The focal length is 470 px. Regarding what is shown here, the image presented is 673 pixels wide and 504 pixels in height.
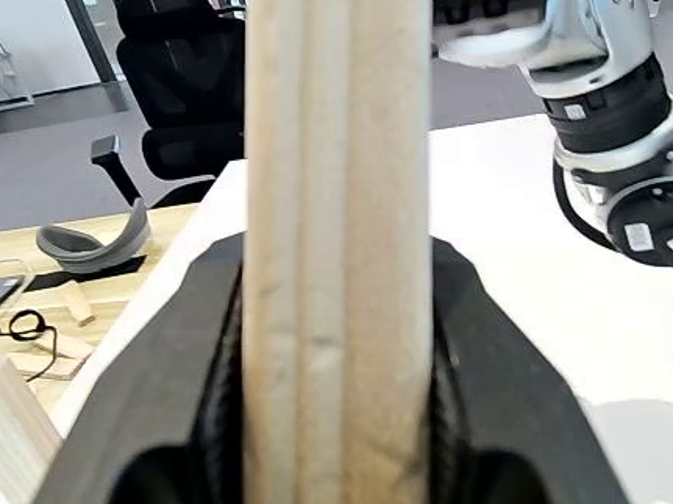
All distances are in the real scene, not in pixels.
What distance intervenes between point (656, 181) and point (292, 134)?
11.21 inches

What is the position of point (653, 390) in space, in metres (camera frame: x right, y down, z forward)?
(0.275, 0.120, 0.421)

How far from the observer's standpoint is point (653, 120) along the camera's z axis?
0.26 metres

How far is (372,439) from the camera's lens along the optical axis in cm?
6.2

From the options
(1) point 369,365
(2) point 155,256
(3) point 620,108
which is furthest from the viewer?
(2) point 155,256

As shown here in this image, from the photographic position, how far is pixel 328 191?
0.06 meters

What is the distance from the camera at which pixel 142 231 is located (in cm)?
79.3

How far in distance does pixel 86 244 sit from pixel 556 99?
789 millimetres

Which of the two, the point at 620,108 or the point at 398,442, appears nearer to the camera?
the point at 398,442

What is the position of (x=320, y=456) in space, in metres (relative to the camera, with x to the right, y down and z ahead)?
(-0.002, 0.026, 0.063)

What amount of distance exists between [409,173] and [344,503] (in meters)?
0.04

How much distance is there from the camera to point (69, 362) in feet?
2.04

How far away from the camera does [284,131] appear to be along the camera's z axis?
2.48 inches

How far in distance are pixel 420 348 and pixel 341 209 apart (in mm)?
21

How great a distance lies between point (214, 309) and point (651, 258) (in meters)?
0.31

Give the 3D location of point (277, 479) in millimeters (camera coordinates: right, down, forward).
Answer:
(-8, 30, 64)

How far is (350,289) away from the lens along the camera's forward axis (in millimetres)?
61

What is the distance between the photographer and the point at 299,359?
0.06m

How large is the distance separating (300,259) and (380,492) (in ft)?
0.10

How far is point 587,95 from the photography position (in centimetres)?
25.8

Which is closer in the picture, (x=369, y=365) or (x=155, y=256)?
(x=369, y=365)

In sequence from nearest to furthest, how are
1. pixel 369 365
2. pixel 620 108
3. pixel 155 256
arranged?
pixel 369 365 → pixel 620 108 → pixel 155 256

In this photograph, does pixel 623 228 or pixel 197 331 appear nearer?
pixel 197 331
